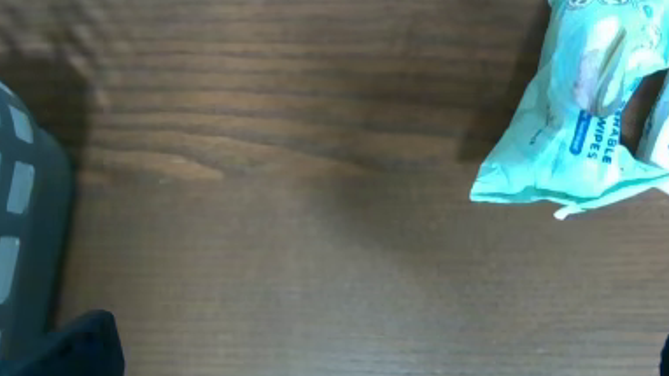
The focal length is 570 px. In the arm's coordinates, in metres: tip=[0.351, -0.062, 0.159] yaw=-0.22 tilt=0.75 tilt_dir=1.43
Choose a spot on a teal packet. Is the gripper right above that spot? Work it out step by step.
Teal packet: pixel (622, 28)
Spot straight below the gripper: (411, 327)
Offset right in the image ≈ 0.090 m
Offset up in the image ≈ 0.123 m
Image right, in the arm's axes = (cos(yaw), sin(yaw)) = (cos(-0.22), sin(-0.22)) = (0.976, -0.218)
Image up, in the arm's axes = (-sin(yaw), cos(yaw)) = (0.218, 0.976)
Move = offset right * image right + offset up * image up = 0.090 * (0.976, -0.218) + 0.123 * (0.218, 0.976) = (0.115, 0.100) m
New position = tip + move = (0.351, -0.062) + (0.115, 0.100) = (0.466, 0.038) m
Distance to move = sqrt(0.115^2 + 0.100^2) = 0.152 m
Lined up (within 0.02 m)? 0.152 >= 0.02, so no
